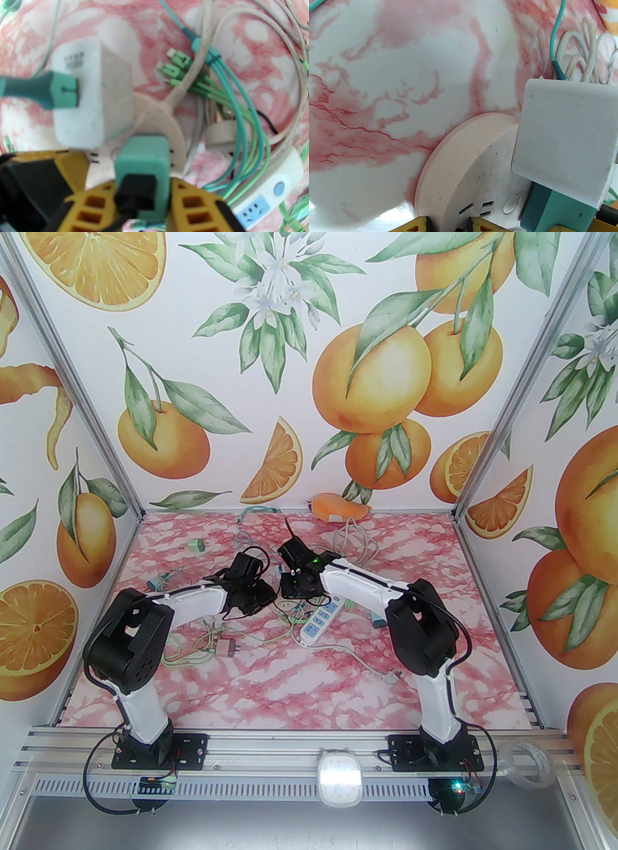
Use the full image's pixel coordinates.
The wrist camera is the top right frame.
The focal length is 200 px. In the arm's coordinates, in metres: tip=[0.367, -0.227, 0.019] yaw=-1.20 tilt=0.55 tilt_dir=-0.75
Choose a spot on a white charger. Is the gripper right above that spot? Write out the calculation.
White charger: pixel (567, 136)
Where the gripper would land: (437, 219)
Error right in the picture ≈ 0.032 m
Error up in the picture ≈ 0.050 m
Picture right, in the arm's axes = (cos(yaw), sin(yaw)) = (cos(-1.20), sin(-1.20)) = (0.362, -0.932)
Picture up, in the arm's axes = (-sin(yaw), cos(yaw)) = (0.932, 0.362)
Move = error right · picture right + error up · picture up = 0.032 · (0.362, -0.932) + 0.050 · (0.932, 0.362) = (0.058, -0.012) m
Target = tip + move = (0.367, -0.227) + (0.058, -0.012) = (0.425, -0.239) m
Distance to move = √(0.058² + (-0.012)²) = 0.059 m
Lined up (within 0.02 m)? 0.059 ≥ 0.02, so no
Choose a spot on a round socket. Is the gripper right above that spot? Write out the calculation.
Round socket: pixel (465, 159)
Where the gripper would land: (437, 219)
Error right in the picture ≈ 0.010 m
Error up in the picture ≈ 0.034 m
Picture right, in the arm's axes = (cos(yaw), sin(yaw)) = (cos(-1.20), sin(-1.20)) = (0.362, -0.932)
Picture up, in the arm's axes = (-sin(yaw), cos(yaw)) = (0.932, 0.362)
Move = error right · picture right + error up · picture up = 0.010 · (0.362, -0.932) + 0.034 · (0.932, 0.362) = (0.035, 0.003) m
Target = tip + move = (0.367, -0.227) + (0.035, 0.003) = (0.402, -0.224) m
Distance to move = √(0.035² + 0.003²) = 0.035 m
Lined up (within 0.02 m)? 0.035 ≥ 0.02, so no
